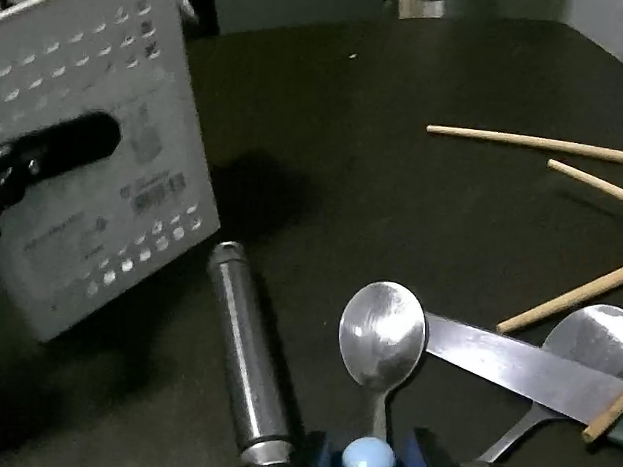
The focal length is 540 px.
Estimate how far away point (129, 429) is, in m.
0.18
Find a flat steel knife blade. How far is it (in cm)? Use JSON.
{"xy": [519, 368], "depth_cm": 19.2}
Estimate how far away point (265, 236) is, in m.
0.26
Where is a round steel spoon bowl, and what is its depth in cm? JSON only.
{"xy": [382, 333], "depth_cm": 20.2}
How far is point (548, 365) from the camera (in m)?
0.19
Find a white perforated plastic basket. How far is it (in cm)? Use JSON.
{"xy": [66, 110], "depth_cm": 17.6}
